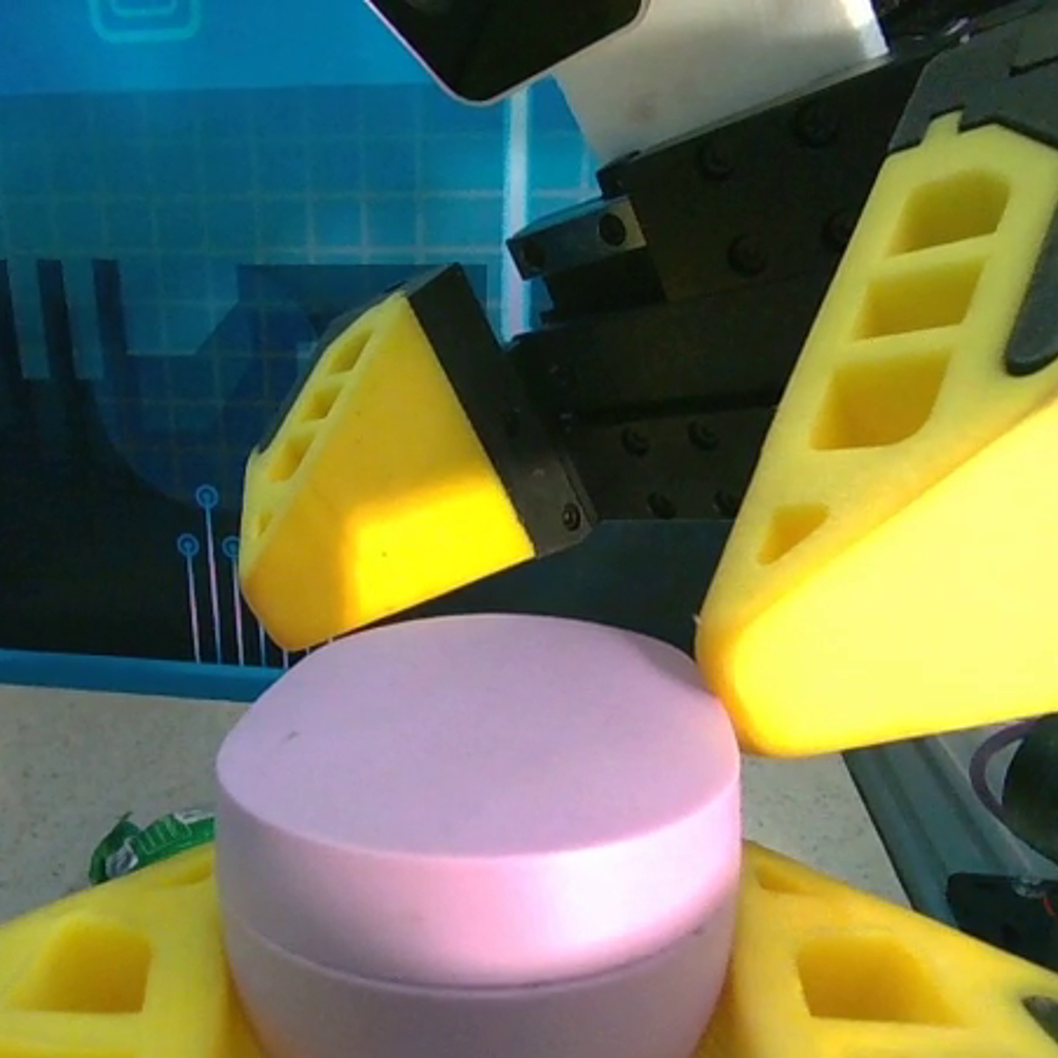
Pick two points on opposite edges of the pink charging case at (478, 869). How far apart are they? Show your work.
True size ≈ 3.5 cm
Opposite edges: (216, 869), (738, 869)
Size in the image = 738 - 216 = 522 px
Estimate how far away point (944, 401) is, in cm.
7.5
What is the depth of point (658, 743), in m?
0.065
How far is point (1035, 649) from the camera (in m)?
0.078
